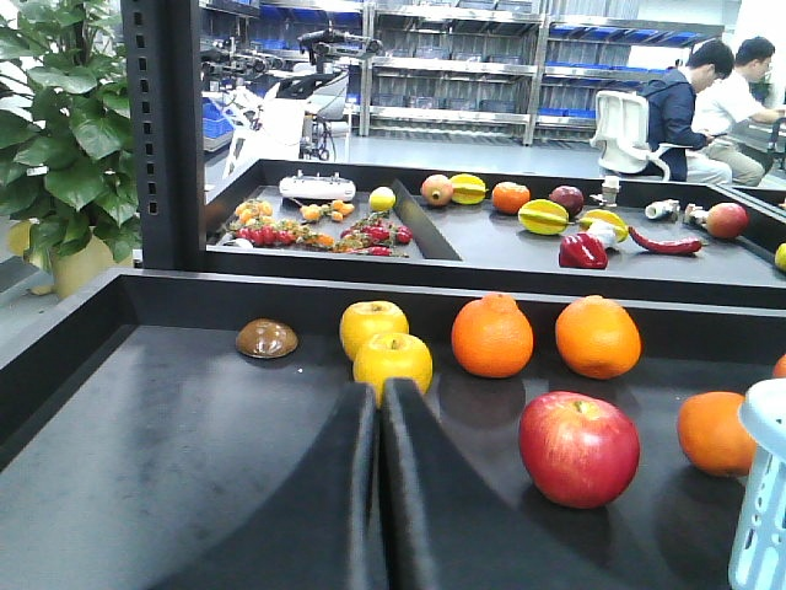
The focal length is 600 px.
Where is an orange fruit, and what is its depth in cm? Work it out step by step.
Position in the image: (493, 338)
Edge pixels: (472, 300), (510, 375)
Size in the image = √((510 - 472)² + (375 - 300)²) = 84 px
True size ≈ 9.7 cm
Distance = focal length × true size / size in the image = 600 × 9.7 / 84 = 69.3 cm
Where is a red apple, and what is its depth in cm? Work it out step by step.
Position in the image: (580, 448)
Edge pixels: (520, 449), (639, 449)
Size in the image = 639 - 520 = 119 px
True size ≈ 9.6 cm
Distance = focal length × true size / size in the image = 600 × 9.6 / 119 = 48.4 cm
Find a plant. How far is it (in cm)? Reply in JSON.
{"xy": [66, 144], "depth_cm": 207.2}
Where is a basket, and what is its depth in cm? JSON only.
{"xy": [759, 420], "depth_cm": 38.6}
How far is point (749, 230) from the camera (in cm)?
138.6
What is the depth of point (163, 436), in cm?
55.8
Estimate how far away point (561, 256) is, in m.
1.100
